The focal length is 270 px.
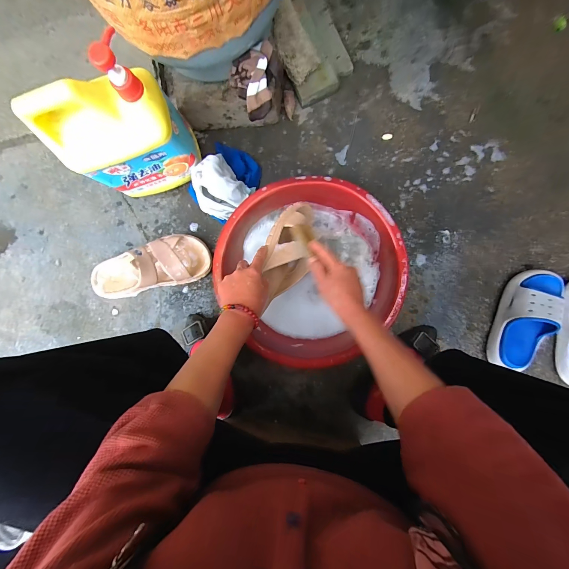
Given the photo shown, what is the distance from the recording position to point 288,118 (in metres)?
0.626

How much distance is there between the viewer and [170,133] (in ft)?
1.517

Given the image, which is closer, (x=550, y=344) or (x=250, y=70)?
(x=250, y=70)

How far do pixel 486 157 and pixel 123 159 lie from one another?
75.0 cm

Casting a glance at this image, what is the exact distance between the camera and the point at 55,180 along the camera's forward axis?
2.181 feet

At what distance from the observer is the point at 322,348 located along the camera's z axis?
22.30 inches

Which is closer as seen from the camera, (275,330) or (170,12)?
(170,12)

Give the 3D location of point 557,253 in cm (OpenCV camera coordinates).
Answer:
(58.8, -6.7, 58.5)

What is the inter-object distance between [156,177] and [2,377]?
0.441m

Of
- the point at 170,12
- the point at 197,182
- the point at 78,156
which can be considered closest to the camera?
the point at 170,12

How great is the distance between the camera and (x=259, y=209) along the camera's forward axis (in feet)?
1.853

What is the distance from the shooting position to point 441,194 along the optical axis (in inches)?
24.25

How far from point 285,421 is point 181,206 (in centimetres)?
56.3

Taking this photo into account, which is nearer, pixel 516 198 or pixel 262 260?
pixel 262 260

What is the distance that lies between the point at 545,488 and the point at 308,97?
2.256ft

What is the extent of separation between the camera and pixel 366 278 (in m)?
0.596

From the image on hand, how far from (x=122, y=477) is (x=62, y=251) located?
65.3 cm

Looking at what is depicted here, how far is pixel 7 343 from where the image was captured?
680mm

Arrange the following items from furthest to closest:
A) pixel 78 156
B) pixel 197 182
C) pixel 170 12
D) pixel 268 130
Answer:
pixel 268 130, pixel 197 182, pixel 78 156, pixel 170 12

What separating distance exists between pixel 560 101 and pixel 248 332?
32.67 inches

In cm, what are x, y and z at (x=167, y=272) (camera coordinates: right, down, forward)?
(-26.6, -2.7, 61.9)

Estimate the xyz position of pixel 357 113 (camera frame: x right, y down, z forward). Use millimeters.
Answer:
(165, -384, 611)

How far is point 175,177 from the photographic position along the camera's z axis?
586mm
